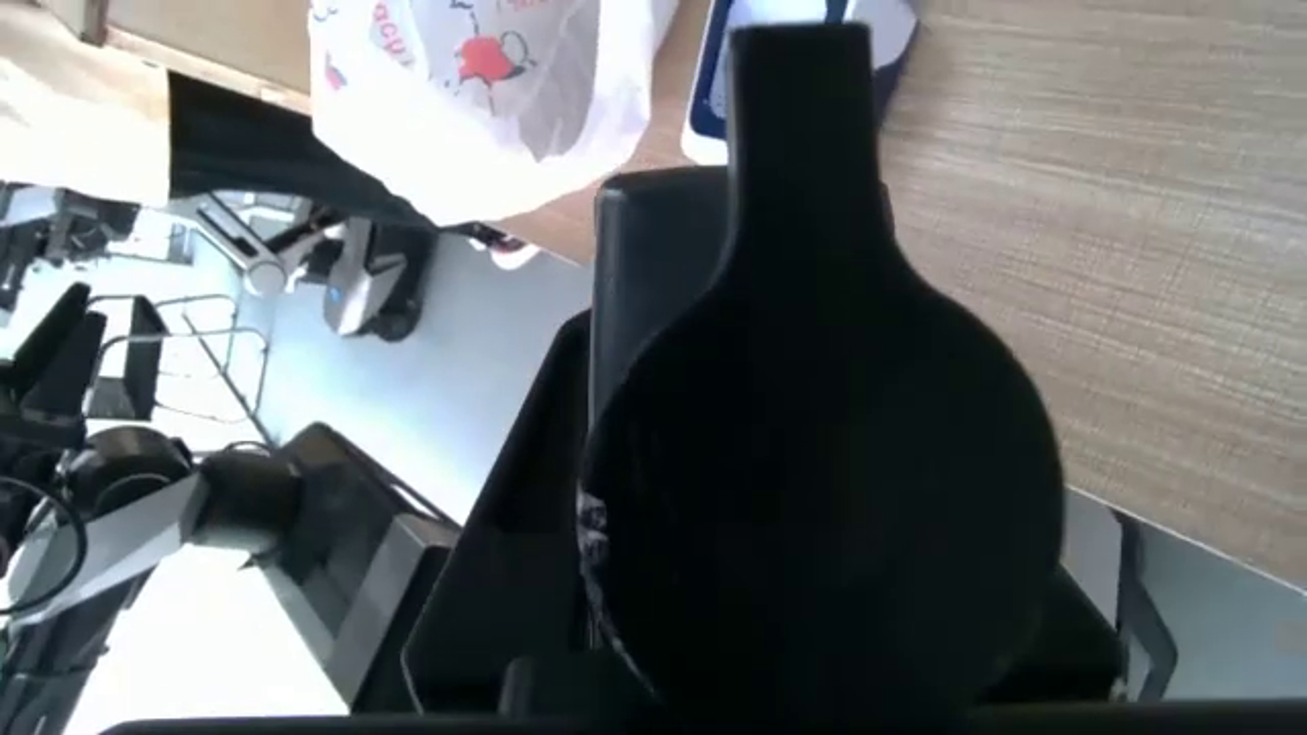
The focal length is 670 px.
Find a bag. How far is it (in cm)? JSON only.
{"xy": [482, 92], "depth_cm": 58.5}
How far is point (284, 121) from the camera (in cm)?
118.3
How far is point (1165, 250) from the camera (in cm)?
28.5
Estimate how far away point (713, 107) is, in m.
0.382
